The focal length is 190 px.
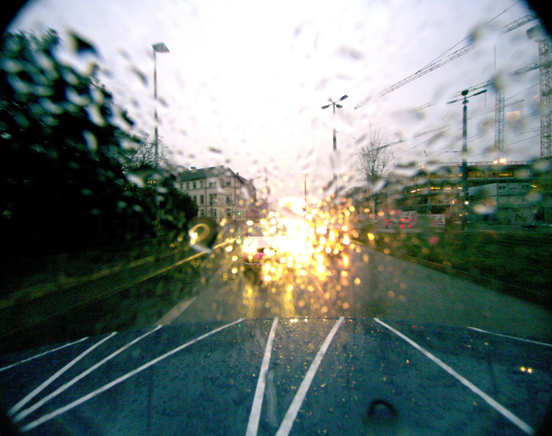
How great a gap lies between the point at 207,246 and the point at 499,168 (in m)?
85.8

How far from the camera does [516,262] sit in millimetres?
6192

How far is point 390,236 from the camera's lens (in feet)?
45.6

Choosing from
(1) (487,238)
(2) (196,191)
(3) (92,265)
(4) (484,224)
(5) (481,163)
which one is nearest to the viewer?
(3) (92,265)

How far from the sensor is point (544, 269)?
544 cm

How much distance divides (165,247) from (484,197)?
64.7 metres

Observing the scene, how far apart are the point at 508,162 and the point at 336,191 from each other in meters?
73.4

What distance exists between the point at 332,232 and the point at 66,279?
34.9 feet

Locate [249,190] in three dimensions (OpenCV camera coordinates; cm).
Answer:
(-986, -1057, 6830)

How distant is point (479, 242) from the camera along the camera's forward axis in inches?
420

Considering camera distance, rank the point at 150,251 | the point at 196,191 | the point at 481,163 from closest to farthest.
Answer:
the point at 150,251 < the point at 196,191 < the point at 481,163

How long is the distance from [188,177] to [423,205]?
69689 millimetres

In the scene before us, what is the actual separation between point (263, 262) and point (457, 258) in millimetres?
6680

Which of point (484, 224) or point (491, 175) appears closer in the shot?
point (484, 224)

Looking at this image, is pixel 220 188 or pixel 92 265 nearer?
pixel 92 265

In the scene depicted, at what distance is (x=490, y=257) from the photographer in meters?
7.09

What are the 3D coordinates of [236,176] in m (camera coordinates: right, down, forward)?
(-10.20, -10.84, 48.17)

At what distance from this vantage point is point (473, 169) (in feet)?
188

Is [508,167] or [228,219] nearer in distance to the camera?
[228,219]

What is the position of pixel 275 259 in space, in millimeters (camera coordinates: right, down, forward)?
(-53, 1217, 6044)

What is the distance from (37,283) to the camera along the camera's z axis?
374cm

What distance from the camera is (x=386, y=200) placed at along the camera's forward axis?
259 feet

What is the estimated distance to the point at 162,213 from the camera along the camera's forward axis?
1059 centimetres
